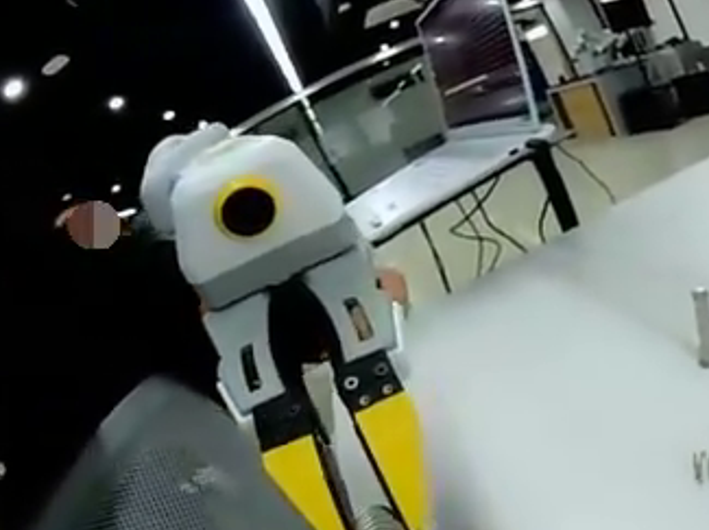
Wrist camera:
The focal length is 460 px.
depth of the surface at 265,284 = 20.7 centimeters.
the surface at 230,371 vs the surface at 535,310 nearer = The surface at 230,371.
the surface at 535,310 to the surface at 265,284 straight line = 32.8 centimeters.
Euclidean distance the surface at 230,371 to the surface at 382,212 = 41.3 centimeters.
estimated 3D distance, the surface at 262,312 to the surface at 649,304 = 33.1 centimeters.
